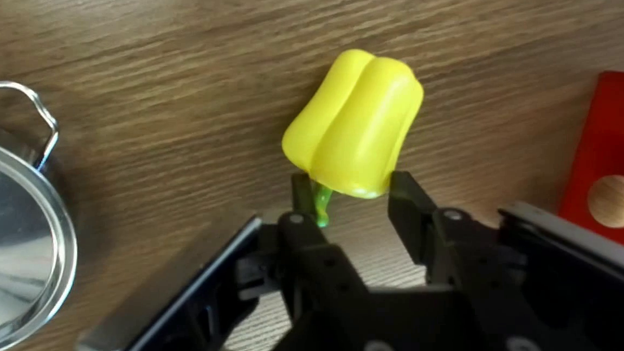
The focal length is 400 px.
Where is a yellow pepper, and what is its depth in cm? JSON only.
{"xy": [343, 138], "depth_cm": 16.1}
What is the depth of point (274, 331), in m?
0.232
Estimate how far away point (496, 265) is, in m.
0.097
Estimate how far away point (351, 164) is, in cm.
15.9
